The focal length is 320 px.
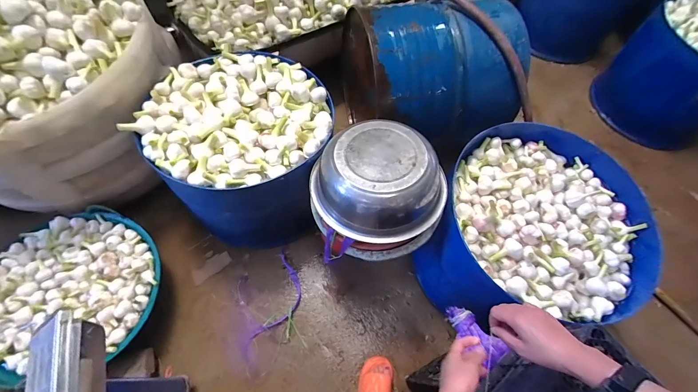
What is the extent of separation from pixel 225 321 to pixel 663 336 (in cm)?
155.3

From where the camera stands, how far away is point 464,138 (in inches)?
46.38

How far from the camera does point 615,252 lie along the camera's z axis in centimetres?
89.0

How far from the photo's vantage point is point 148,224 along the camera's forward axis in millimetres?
1271

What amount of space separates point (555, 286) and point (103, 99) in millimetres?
1365

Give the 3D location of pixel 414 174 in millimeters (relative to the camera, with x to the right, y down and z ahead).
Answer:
(161, -54, 795)

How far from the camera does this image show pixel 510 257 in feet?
2.93

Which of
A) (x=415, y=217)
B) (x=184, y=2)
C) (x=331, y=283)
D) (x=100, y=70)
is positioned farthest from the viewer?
(x=184, y=2)

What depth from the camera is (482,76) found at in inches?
43.86

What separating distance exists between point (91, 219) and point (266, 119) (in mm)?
739

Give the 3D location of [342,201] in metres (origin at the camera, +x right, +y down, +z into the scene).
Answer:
(-0.018, 0.015, 0.831)

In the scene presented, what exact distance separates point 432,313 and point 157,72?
4.262 ft

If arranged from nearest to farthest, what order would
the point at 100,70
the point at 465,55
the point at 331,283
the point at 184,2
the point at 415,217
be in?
the point at 415,217
the point at 100,70
the point at 465,55
the point at 331,283
the point at 184,2

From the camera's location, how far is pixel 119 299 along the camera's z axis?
1.04m

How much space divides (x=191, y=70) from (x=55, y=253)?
2.544 ft

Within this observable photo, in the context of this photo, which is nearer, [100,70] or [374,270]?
[100,70]

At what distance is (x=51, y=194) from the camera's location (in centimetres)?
109.6

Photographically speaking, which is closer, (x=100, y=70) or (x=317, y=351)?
(x=100, y=70)

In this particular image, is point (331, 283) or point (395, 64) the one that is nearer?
point (395, 64)

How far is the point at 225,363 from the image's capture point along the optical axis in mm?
1105

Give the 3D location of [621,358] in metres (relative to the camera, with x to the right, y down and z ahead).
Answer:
(0.452, 0.271, 0.539)

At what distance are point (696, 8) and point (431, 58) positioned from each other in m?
1.39

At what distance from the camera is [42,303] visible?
1035 mm
